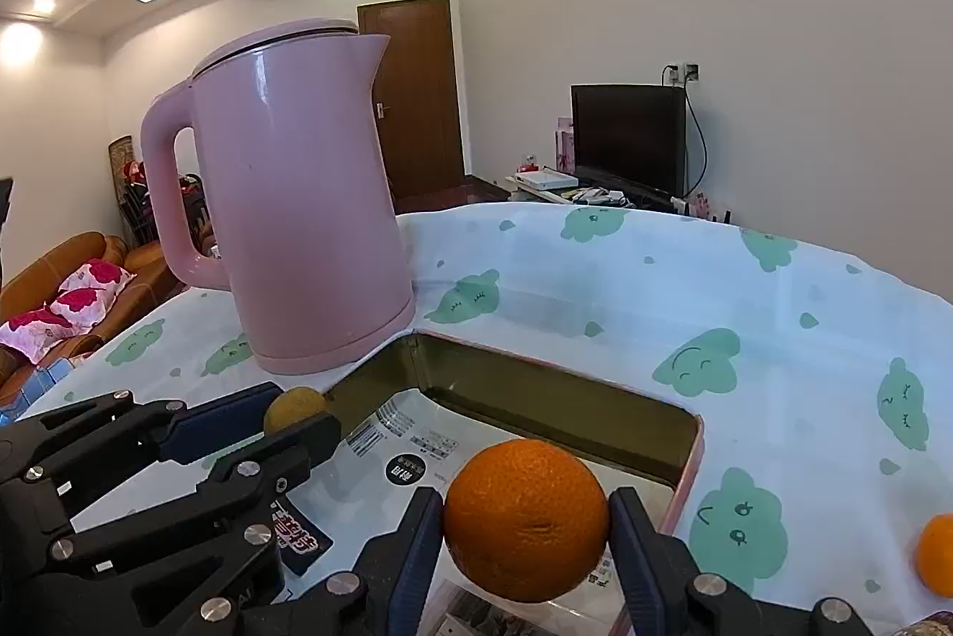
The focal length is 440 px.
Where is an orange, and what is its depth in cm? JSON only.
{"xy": [526, 510], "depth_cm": 10.2}
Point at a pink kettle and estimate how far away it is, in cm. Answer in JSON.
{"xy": [278, 107], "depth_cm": 18.5}
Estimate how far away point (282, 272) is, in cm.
24.0
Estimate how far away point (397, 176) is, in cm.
372.7
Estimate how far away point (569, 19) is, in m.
1.779
